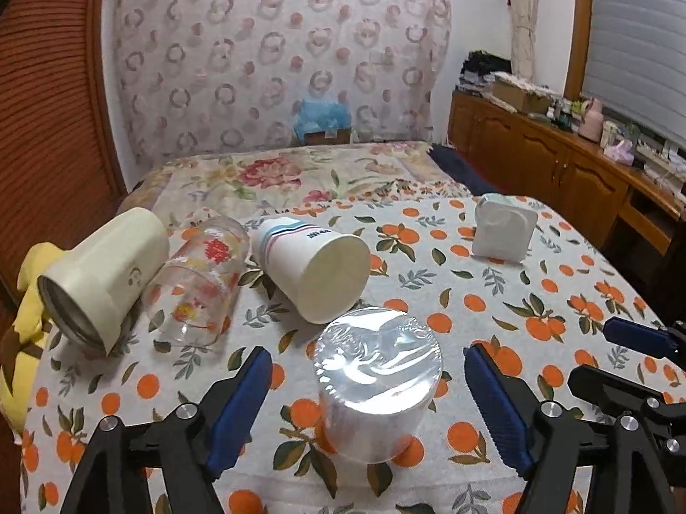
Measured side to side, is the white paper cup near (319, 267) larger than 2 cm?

Yes

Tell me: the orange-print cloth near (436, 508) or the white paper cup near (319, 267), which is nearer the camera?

The orange-print cloth

